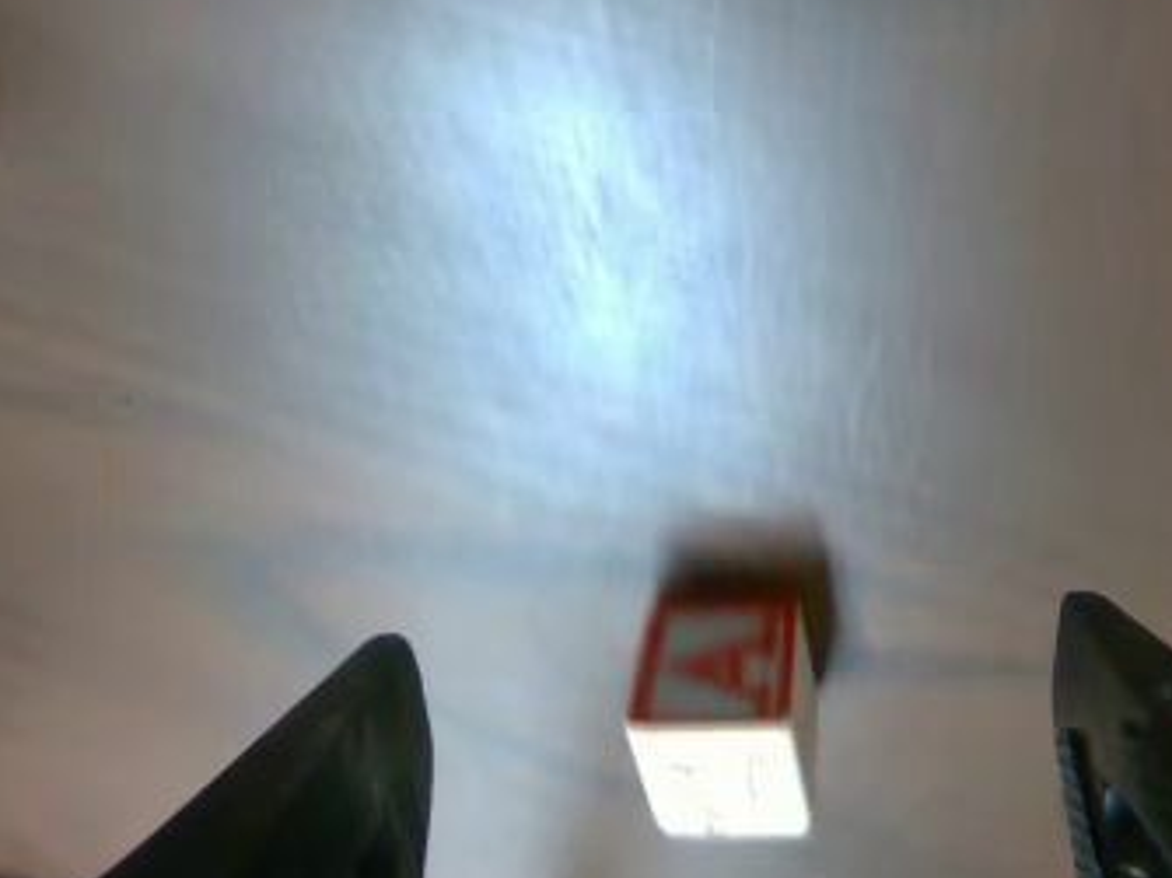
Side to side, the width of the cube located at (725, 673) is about 3.1 centimetres.
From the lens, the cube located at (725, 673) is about 20.0 centimetres away.
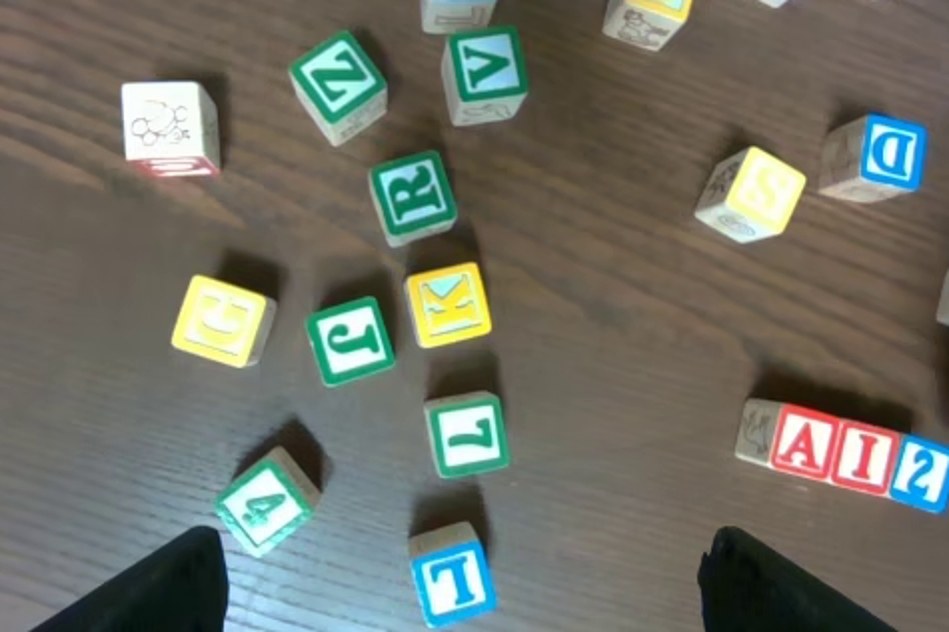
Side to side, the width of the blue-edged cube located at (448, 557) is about 3.0 centimetres.
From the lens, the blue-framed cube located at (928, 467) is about 29.3 centimetres away.
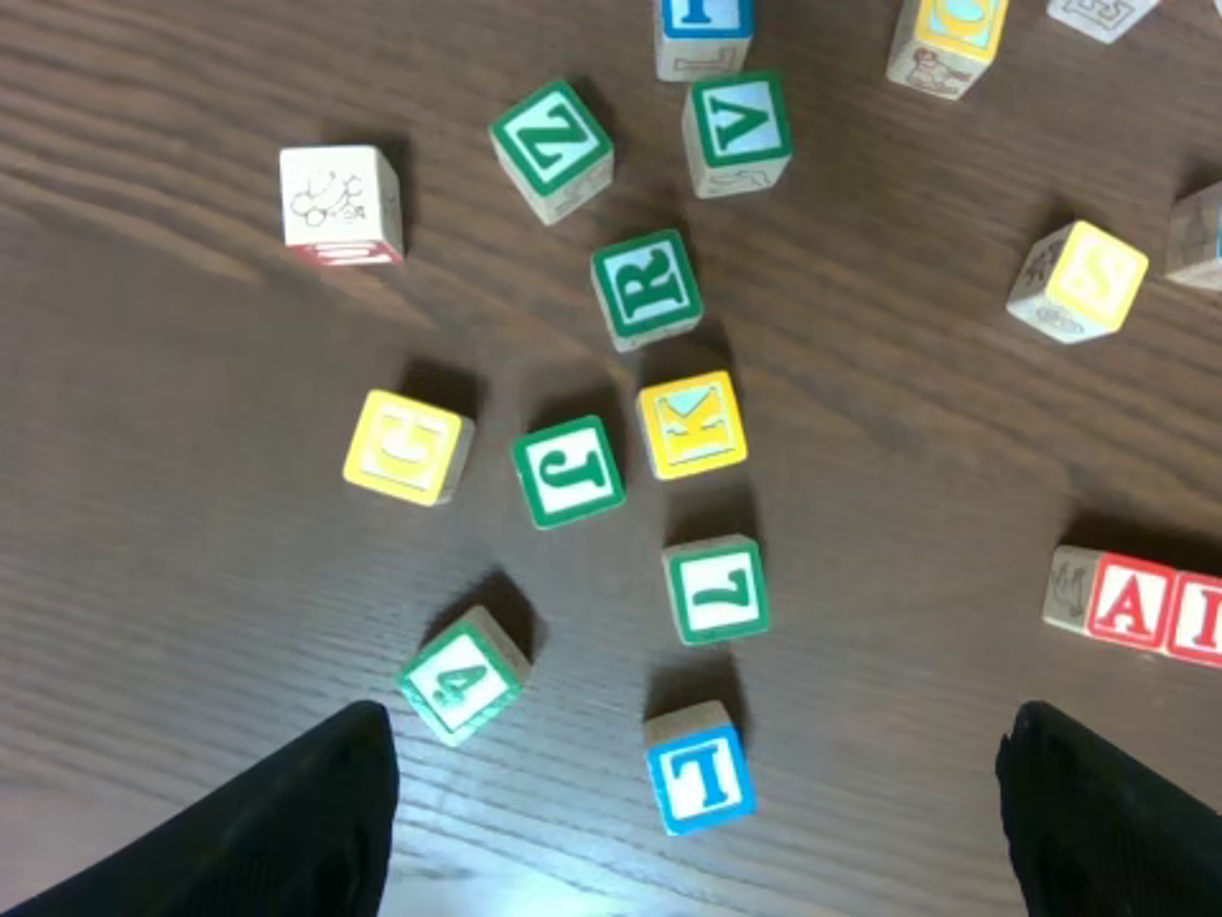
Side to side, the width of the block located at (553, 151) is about 3.3 centimetres.
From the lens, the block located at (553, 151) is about 26.5 centimetres away.
